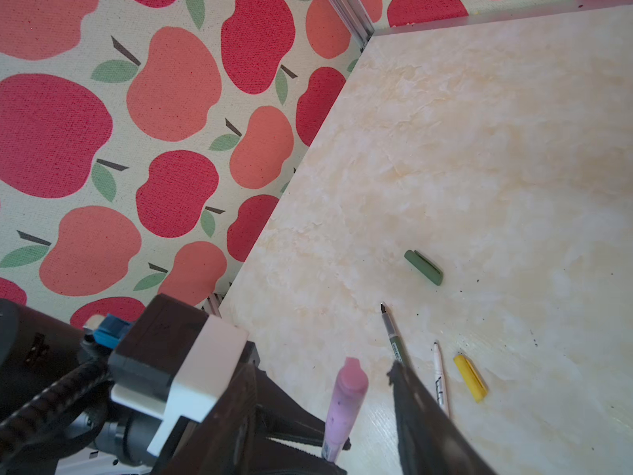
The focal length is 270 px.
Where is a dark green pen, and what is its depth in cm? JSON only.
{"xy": [394, 337], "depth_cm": 34.0}
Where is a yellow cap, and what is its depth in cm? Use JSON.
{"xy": [468, 371], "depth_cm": 27.8}
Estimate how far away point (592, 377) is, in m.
0.227
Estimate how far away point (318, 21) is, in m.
0.599
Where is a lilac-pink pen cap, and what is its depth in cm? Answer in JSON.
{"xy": [352, 381], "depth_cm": 10.3}
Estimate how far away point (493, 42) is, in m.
0.396
